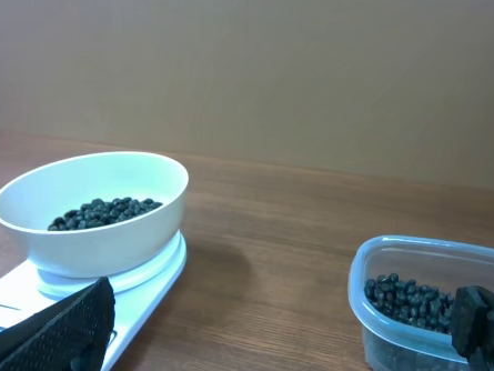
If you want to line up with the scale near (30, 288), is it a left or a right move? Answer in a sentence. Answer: In the photo, the scale is found to the left of the gripper.
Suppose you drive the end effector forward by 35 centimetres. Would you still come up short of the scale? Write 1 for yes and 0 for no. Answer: 0
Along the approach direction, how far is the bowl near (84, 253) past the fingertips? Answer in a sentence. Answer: Along the gripper's pointing direction, the bowl near (84, 253) lies ahead of the fingertips by 15.9 centimetres.
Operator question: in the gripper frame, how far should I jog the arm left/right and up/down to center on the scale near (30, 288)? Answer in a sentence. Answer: The in-plane displacement from the gripper axis to the scale near (30, 288) amounts to 23.5 centimetres to the left and 16.0 centimetres down.
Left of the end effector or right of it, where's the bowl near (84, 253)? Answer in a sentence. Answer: The bowl near (84, 253) is positioned to the gripper's left.
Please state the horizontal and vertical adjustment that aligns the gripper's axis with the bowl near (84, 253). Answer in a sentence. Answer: To line the gripper up with the bowl near (84, 253) in its own frame, it should move 16.4 centimetres to the left and 10.8 centimetres down.
